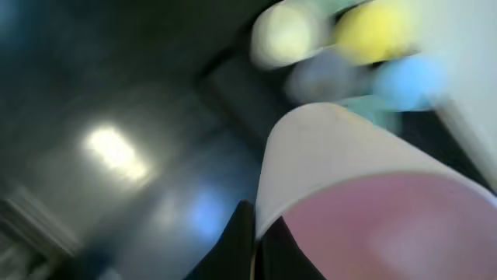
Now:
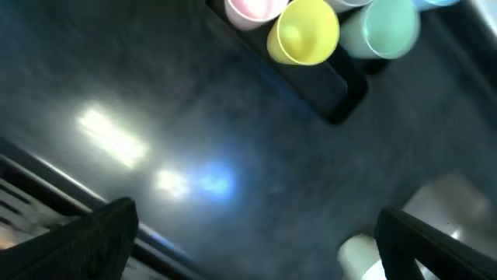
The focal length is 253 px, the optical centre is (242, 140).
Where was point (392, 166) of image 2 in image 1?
hidden
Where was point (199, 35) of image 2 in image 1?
[195, 104]
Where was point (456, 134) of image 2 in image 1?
hidden
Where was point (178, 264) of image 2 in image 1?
out of view
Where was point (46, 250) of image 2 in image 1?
on the gripper
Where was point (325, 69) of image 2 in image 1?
hidden
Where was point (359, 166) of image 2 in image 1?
hidden
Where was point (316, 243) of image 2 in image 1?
out of view
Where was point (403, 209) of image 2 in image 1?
out of view
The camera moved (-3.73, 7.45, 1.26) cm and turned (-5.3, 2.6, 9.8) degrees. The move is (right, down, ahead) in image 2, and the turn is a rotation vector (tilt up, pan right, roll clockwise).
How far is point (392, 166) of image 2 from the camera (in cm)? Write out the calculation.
In image 1: hidden, so can't triangulate
Estimated depth ~ 45.0 cm
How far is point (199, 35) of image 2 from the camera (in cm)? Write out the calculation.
In image 1: (195, 104)
Lens distortion: small
Without the rotation = (195, 104) rotated by (5.3, -2.6, -9.8) degrees = (175, 89)
Parallax in y = 89 - 35 = 54 px
Pixels from centre = 89 - 140 = -51 px
Depth = (focal length * move down - pixels from centre * move ahead) / parallax = (253 * 7.45 - (-51) * 1.26) / 54 = (1884.85 - (-64.26)) / 54 = 1949.11 / 54 = 36.1 cm
